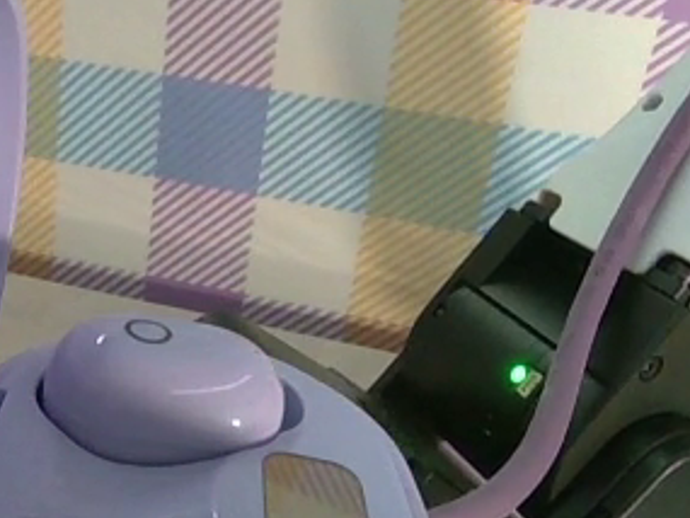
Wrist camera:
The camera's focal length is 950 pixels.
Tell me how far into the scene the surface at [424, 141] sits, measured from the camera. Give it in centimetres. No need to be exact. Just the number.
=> 75
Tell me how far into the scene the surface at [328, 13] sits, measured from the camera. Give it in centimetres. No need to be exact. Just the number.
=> 73
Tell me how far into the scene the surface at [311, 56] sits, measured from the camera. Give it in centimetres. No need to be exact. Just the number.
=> 74
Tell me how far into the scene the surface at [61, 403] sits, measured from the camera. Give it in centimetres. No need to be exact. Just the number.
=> 8
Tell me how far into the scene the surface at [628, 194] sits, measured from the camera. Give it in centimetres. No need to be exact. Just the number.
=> 25
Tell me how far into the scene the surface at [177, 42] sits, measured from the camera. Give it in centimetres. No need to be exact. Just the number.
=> 75
